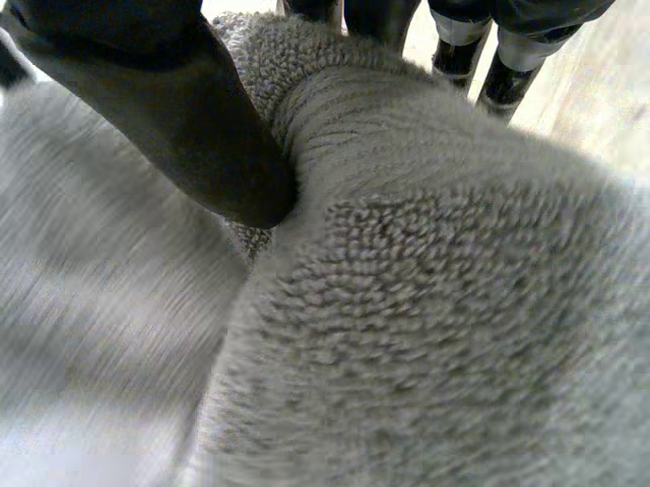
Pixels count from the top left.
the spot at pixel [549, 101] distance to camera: 565 mm
